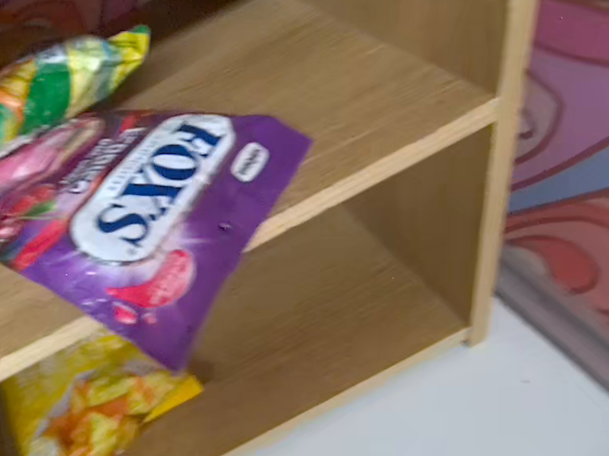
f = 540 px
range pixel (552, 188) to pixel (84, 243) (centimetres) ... 34.1
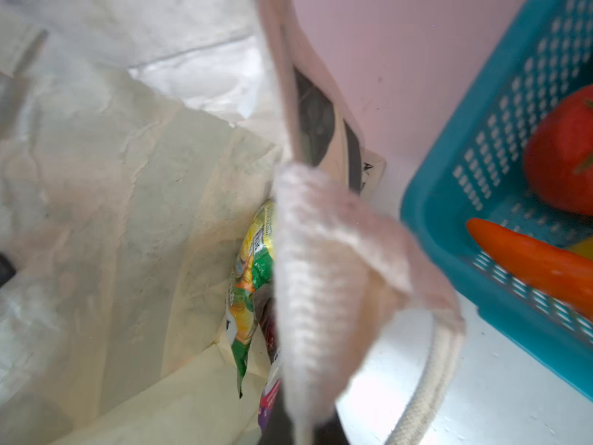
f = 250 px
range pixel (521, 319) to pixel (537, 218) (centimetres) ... 11.9
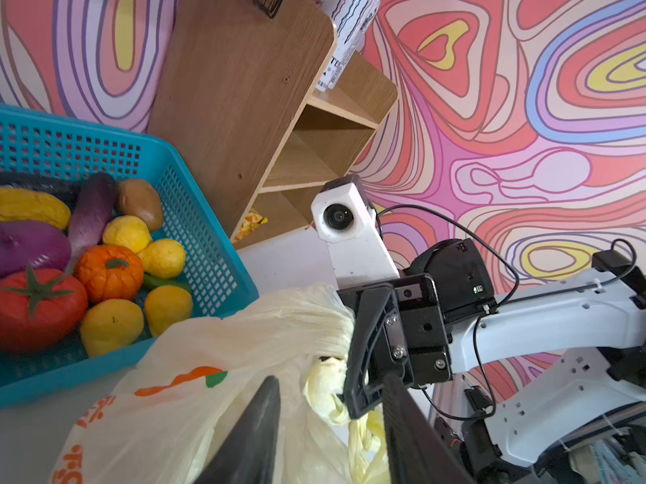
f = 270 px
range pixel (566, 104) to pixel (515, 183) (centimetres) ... 16.2
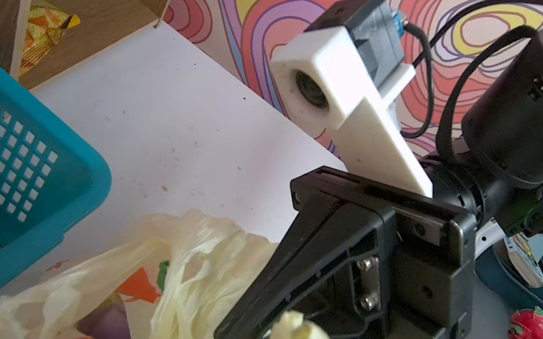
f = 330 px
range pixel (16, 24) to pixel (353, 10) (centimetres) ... 30.8
